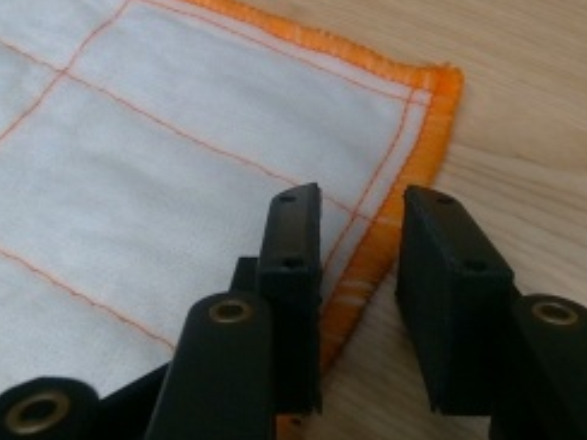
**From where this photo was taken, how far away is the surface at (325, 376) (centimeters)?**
10.6 cm.

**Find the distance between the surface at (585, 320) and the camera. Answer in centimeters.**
6.7 cm.

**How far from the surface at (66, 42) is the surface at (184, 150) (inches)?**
2.0 in.

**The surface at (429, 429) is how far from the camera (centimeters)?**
10.0 cm.

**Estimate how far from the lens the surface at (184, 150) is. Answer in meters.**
0.128 m.

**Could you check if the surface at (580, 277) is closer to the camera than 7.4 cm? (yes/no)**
No.

